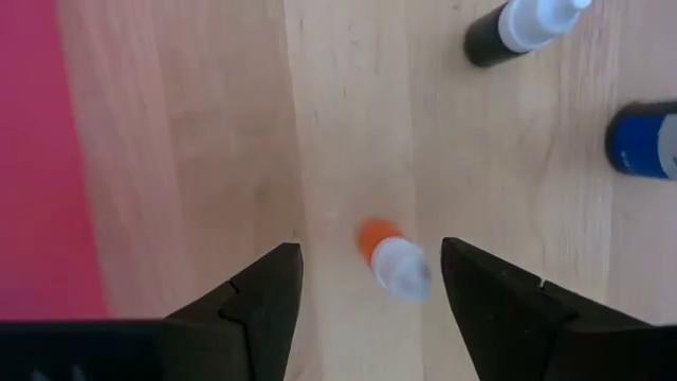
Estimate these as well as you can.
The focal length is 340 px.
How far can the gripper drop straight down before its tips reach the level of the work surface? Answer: 0.038 meters
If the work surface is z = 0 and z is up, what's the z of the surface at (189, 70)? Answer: 0.000 meters
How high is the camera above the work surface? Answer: 0.141 meters
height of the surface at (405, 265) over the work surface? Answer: 0.041 meters
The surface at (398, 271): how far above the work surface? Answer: 0.040 meters
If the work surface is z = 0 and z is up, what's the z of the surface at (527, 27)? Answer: 0.039 meters
